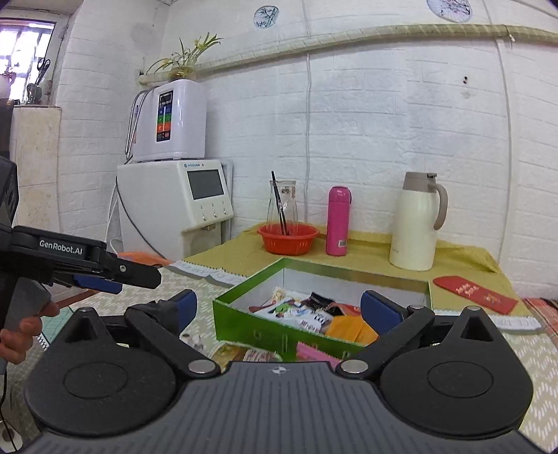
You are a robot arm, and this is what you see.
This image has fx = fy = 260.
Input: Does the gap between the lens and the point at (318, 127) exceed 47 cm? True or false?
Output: True.
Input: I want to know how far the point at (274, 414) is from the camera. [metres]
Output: 0.041 m.
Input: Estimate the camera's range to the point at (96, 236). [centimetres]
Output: 93.0 cm.
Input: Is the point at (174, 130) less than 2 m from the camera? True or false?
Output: True.
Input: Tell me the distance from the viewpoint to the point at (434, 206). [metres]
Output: 0.590 m.
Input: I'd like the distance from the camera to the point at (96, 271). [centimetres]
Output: 14.2 cm.
